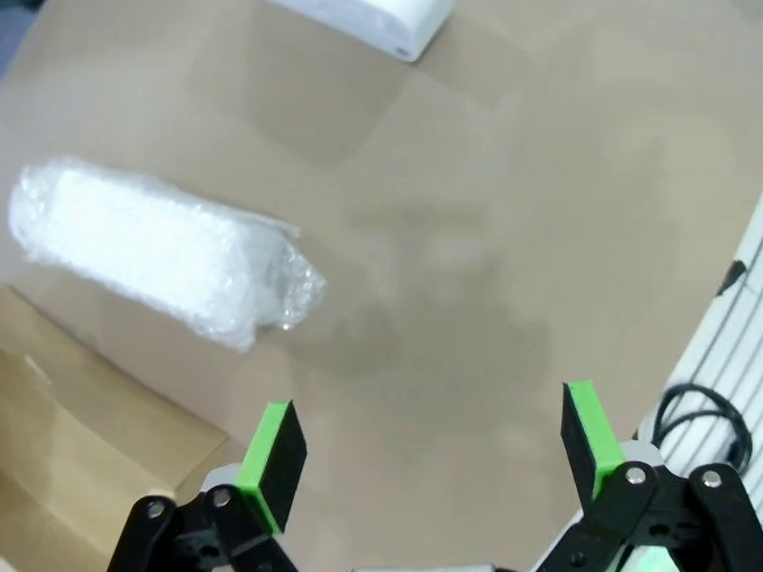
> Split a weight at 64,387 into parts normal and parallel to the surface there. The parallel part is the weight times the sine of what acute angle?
87 deg
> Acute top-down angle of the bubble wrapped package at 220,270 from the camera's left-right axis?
19 deg
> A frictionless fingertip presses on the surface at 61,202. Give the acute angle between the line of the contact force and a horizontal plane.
84 deg
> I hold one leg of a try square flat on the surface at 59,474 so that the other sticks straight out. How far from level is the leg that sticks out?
90 deg
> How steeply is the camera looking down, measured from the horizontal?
83 deg
